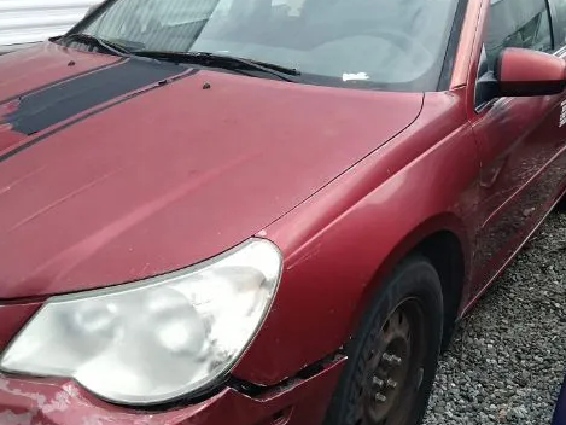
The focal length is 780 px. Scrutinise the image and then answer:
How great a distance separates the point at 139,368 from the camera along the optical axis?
4.90 ft

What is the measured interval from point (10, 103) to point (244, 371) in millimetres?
1222

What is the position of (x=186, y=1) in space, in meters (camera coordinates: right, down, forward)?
(-0.36, -0.78, 2.90)

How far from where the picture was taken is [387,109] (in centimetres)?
217

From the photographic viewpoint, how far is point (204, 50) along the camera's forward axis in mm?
2614

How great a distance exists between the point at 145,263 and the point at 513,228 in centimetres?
182

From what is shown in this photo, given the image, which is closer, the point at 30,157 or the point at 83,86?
the point at 30,157

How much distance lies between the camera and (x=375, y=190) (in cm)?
190

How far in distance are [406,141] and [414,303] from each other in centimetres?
47

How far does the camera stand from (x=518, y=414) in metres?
2.69

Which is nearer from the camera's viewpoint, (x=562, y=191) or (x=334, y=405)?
(x=334, y=405)

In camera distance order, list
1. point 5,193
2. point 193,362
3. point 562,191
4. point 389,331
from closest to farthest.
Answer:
point 193,362 → point 5,193 → point 389,331 → point 562,191

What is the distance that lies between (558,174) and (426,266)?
5.27ft

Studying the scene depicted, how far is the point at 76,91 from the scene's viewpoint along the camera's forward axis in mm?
2350

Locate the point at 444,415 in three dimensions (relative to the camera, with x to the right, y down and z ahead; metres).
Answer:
(0.56, 0.70, 2.68)

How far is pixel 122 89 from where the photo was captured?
92.2 inches

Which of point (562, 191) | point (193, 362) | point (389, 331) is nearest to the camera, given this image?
point (193, 362)

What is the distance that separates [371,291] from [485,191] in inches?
32.6

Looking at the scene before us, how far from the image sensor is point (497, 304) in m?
3.45

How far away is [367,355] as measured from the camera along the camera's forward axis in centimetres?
194

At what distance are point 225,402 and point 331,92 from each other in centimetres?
107

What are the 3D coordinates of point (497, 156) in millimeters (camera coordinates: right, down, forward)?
(708, -185, 2553)

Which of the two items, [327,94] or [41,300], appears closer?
[41,300]
